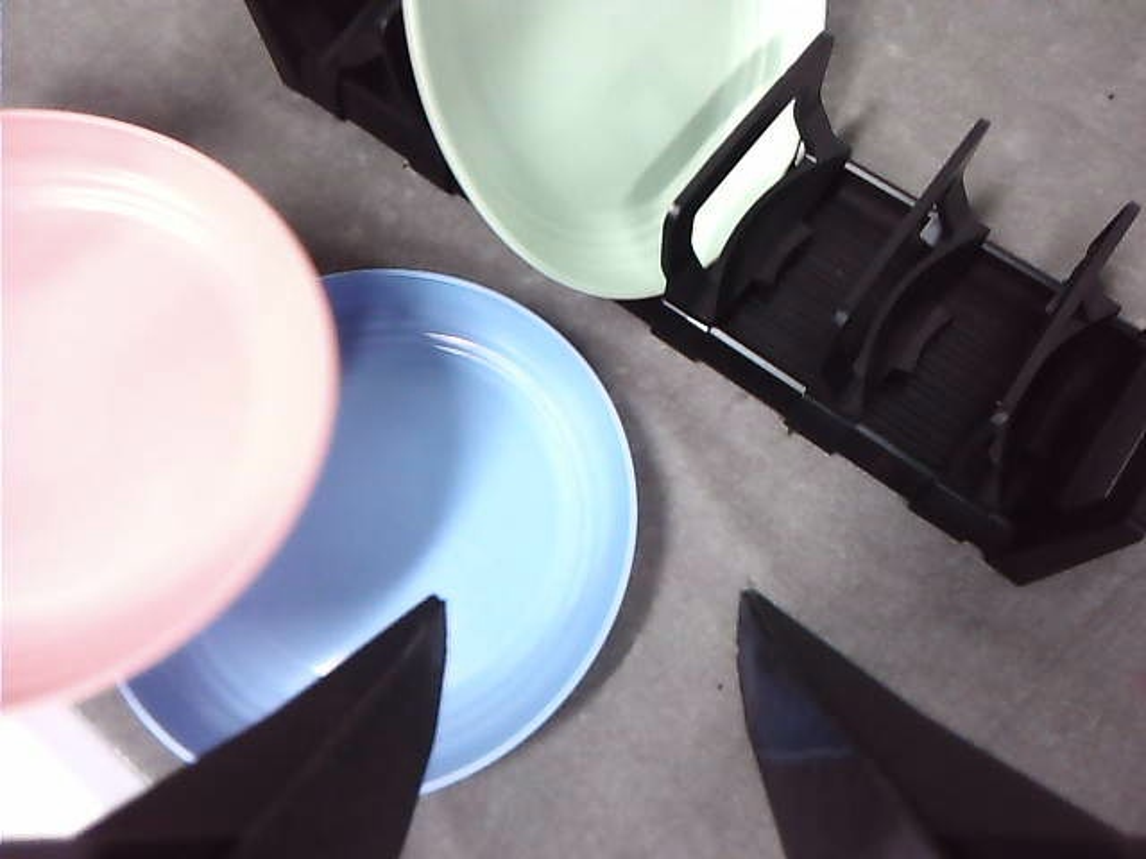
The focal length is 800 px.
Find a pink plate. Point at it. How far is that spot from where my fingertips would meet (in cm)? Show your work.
Where the fingertips would meet: at (593, 620), depth ≈ 12.3 cm
Pink plate: at (172, 357), depth ≈ 29.4 cm
Ahead = object depth - fingertip depth = 29.4 - 12.3 = 17.1 cm
Right of the fingertips ≈ -15.1 cm
Down from the fingertips ≈ -5.5 cm
Total distance = √(ahead² + right² + down²) = √(17.1² + (-15.1)² + (-5.5)²) = 23.5 cm
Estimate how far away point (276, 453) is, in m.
0.278
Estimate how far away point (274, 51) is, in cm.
37.2
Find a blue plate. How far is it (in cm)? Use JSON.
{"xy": [478, 487], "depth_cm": 31.9}
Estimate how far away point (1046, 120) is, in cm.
38.2
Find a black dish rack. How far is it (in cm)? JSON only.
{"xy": [976, 380], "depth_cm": 33.4}
